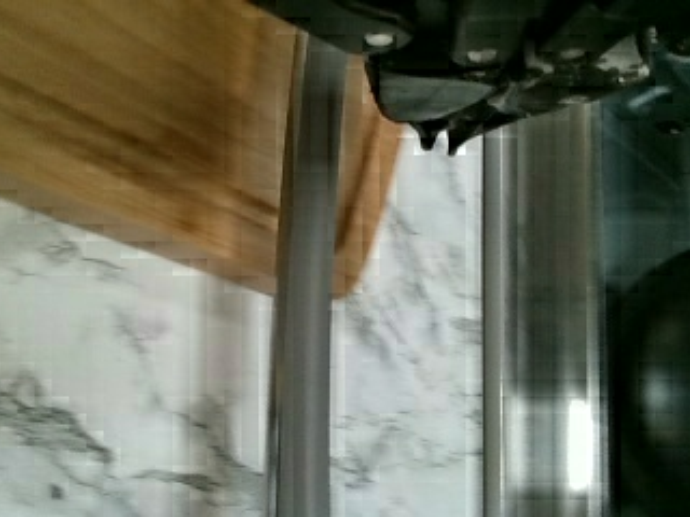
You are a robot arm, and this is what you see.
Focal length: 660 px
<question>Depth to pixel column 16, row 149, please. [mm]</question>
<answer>165mm</answer>
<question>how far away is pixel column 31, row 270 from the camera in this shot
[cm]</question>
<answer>18.3cm</answer>
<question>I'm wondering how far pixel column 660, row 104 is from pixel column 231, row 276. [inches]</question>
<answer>12.1in</answer>
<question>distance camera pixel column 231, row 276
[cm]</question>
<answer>22.6cm</answer>
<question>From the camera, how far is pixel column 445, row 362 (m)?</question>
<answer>0.319m</answer>
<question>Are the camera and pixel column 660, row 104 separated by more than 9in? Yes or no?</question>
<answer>yes</answer>
